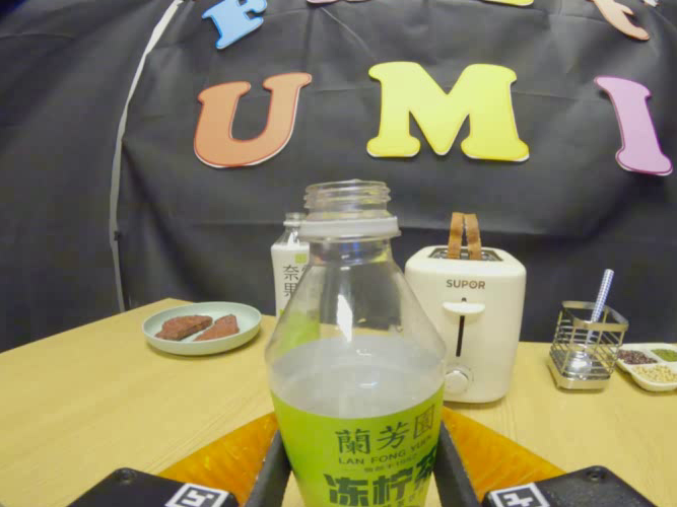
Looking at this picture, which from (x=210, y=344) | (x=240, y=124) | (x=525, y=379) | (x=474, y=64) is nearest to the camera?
(x=525, y=379)

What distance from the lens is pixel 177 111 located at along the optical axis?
0.76 meters

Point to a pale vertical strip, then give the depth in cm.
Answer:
[116,186], 81.2 cm

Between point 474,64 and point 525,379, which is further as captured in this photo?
point 474,64

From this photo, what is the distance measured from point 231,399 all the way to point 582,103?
2.811 ft

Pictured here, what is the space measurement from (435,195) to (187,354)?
534 millimetres

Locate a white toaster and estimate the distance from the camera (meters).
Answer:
[468,322], 0.292 meters

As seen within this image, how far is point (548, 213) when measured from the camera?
20.37 inches

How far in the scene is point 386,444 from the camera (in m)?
0.09

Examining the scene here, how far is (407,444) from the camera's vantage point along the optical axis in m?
0.09

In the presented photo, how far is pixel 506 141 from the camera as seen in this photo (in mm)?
539

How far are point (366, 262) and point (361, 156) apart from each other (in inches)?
22.51

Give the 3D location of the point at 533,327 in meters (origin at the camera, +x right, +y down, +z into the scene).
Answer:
(0.378, 0.158, 0.540)

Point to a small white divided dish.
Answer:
[664, 365]

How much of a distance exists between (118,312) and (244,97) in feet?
2.59

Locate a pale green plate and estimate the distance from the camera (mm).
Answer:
[204,328], 541 mm

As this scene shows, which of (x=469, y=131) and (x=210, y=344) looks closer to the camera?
(x=210, y=344)

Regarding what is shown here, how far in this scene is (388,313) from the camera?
0.337ft

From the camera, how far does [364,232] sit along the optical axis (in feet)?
0.35

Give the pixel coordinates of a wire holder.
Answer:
(586,344)

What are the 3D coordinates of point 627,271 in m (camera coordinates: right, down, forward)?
(0.575, 0.022, 0.461)

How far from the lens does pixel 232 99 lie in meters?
0.71
